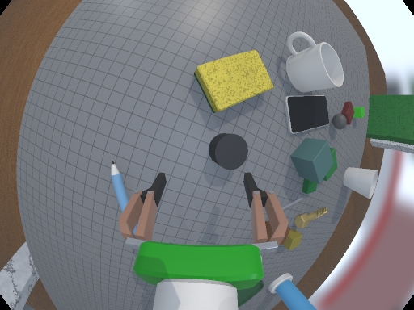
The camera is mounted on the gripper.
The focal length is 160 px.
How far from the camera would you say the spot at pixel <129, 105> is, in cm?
18.1

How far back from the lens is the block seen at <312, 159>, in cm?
21.4

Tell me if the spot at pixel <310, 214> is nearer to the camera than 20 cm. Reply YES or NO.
NO

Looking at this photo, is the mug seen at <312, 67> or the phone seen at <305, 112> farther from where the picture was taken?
phone

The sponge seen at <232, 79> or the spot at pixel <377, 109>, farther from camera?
spot at pixel <377, 109>

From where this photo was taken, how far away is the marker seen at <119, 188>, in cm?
18.1

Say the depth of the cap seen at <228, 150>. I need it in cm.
19.6

